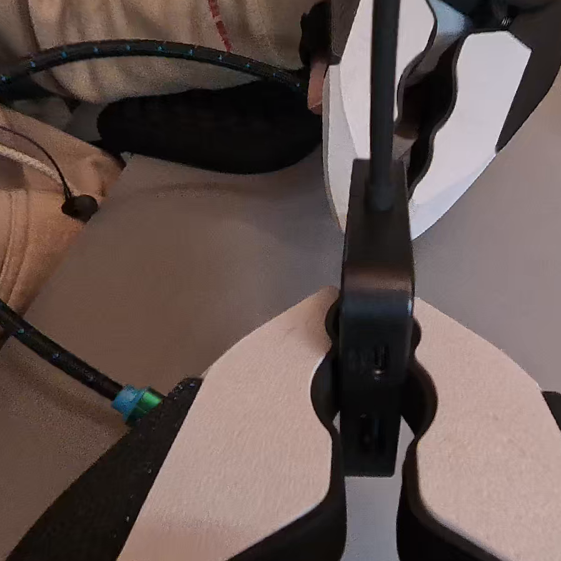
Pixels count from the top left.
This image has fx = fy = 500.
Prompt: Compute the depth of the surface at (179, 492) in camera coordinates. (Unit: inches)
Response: 2.9 in.

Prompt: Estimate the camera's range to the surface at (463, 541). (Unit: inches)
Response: 2.4 in.

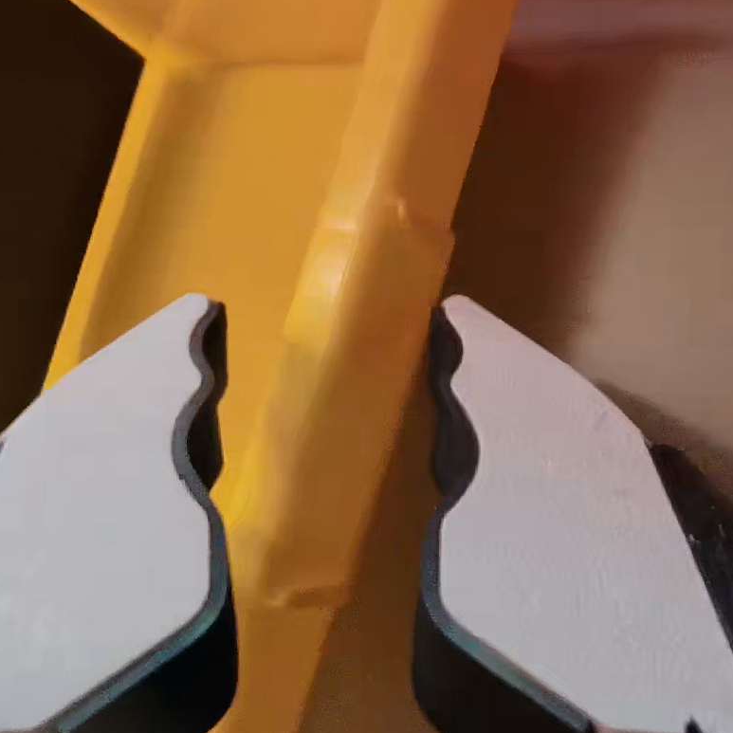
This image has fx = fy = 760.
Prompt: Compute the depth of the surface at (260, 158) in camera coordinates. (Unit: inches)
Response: 8.5 in.

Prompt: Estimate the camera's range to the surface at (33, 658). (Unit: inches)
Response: 2.6 in.

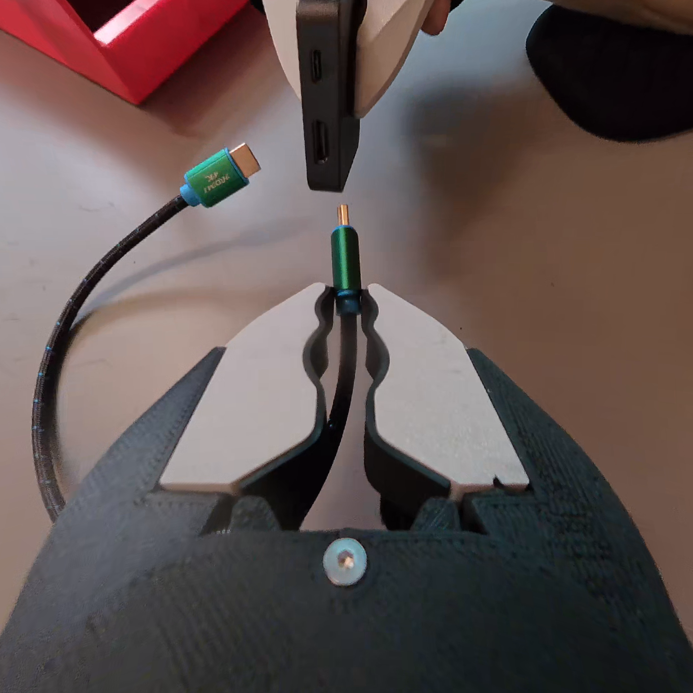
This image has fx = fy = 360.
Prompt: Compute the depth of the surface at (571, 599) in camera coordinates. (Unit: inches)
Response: 2.0 in.

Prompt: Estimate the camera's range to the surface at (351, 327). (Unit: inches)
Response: 5.4 in.

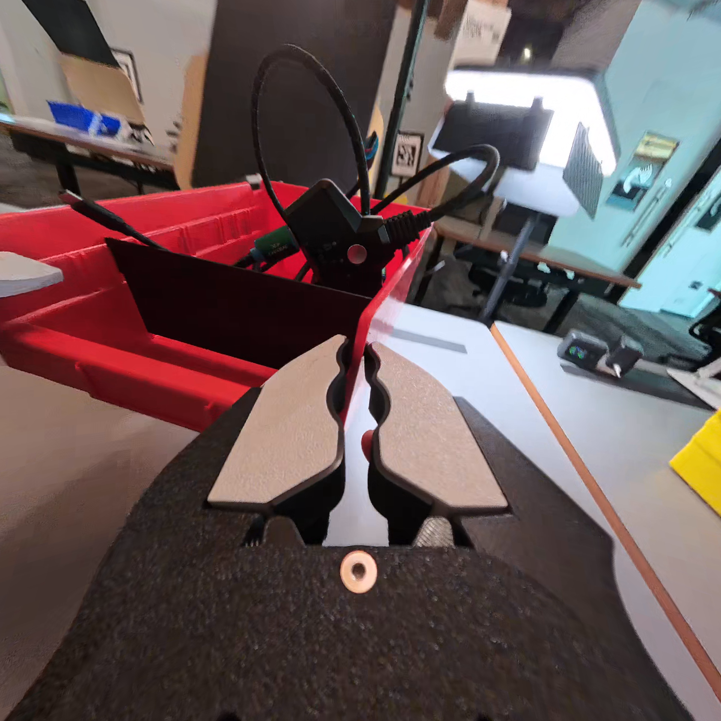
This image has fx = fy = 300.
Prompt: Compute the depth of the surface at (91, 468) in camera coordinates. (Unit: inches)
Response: 10.7 in.

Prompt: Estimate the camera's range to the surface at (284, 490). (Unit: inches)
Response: 2.6 in.

